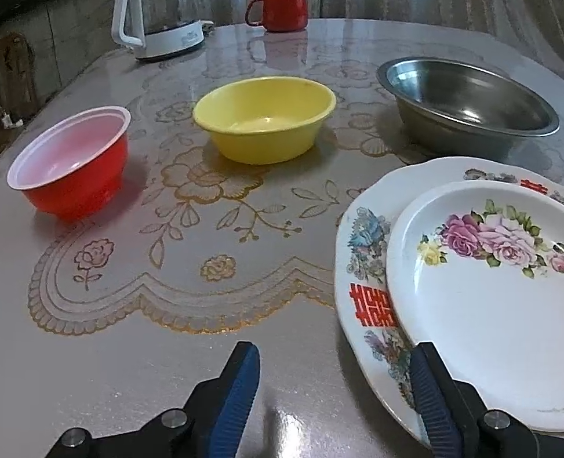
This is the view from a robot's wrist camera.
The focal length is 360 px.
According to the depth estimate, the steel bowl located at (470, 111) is 33 cm from the camera.
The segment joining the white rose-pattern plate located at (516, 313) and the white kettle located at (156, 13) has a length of 65 cm.
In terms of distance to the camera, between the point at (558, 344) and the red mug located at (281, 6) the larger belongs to the red mug located at (281, 6).
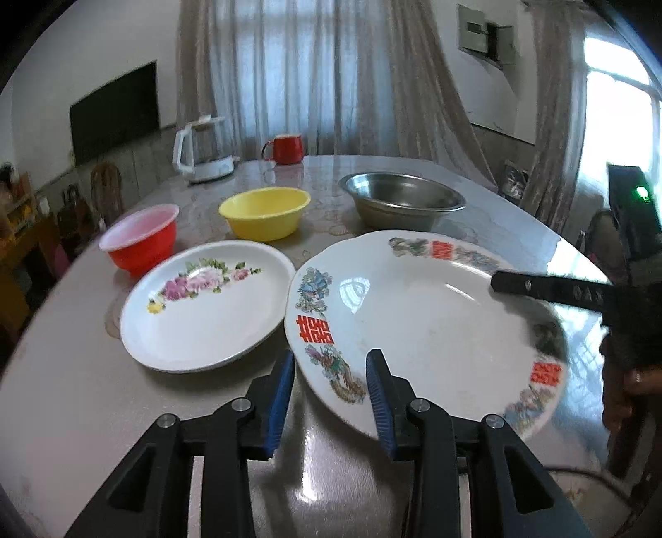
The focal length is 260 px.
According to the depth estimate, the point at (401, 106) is 143 cm from the camera.
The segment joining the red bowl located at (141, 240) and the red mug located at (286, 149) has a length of 55 cm.
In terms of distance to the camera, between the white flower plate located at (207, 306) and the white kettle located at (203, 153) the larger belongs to the white kettle.
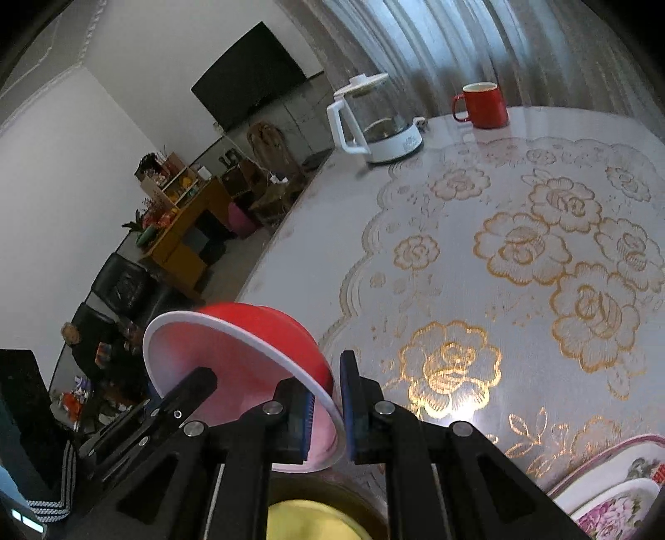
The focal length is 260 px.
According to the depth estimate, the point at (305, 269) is 37 cm from the camera.
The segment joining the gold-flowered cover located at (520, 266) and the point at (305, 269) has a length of 28 cm.
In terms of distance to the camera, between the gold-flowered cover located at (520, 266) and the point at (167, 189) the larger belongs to the point at (167, 189).
